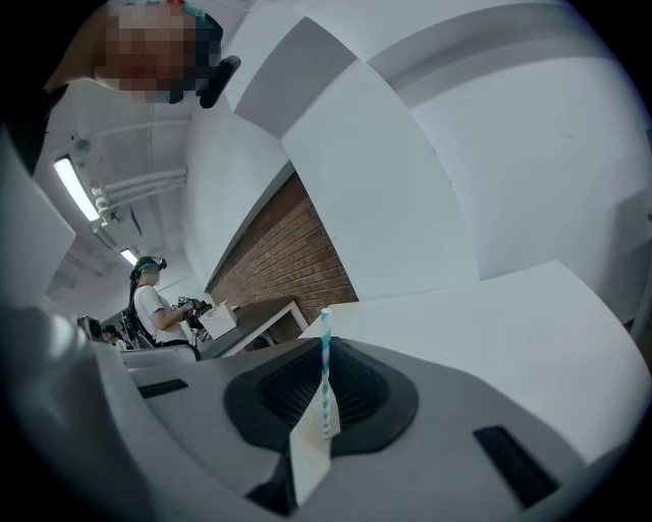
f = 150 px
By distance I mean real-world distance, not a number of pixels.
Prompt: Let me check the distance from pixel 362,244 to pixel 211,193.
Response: ~144.8cm

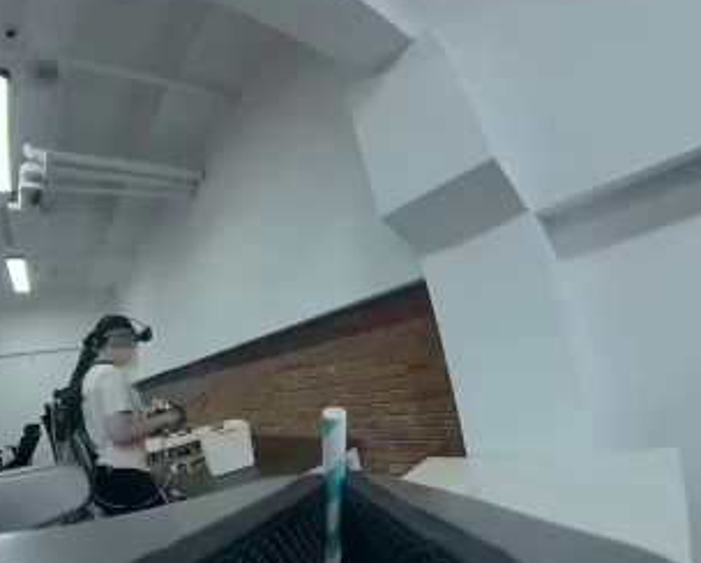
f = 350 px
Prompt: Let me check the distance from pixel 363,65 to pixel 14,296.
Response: ~567.0cm

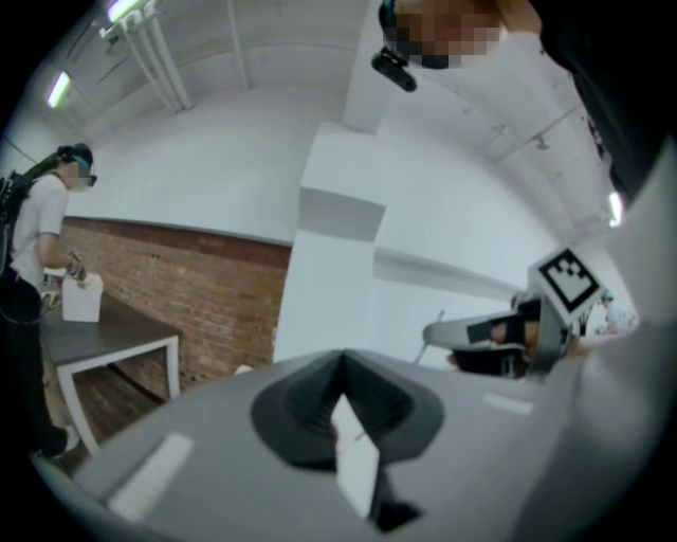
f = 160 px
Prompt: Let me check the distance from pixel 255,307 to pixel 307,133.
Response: ~125.4cm

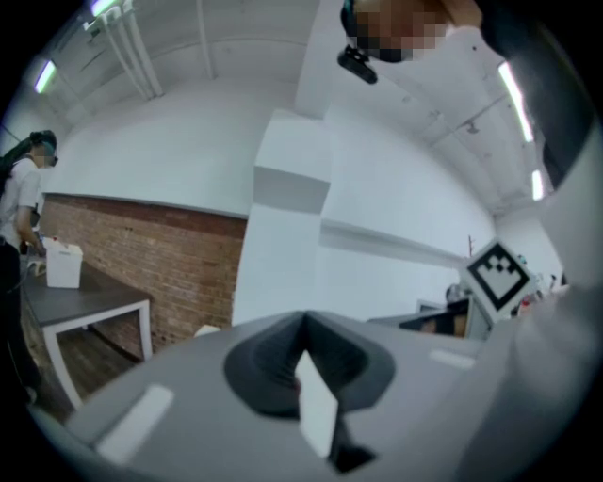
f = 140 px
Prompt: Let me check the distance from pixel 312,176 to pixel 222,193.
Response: ~55.2cm

